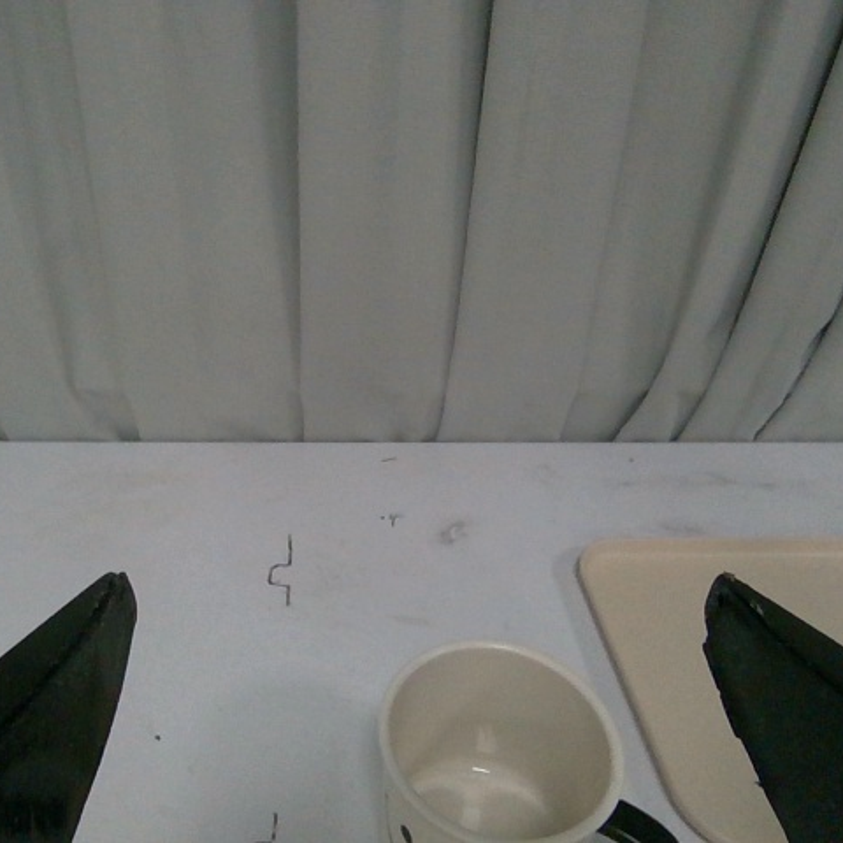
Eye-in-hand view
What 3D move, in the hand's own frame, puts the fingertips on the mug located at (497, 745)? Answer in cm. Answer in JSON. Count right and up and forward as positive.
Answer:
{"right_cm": 6.8, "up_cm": -23.7, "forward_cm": 14.4}
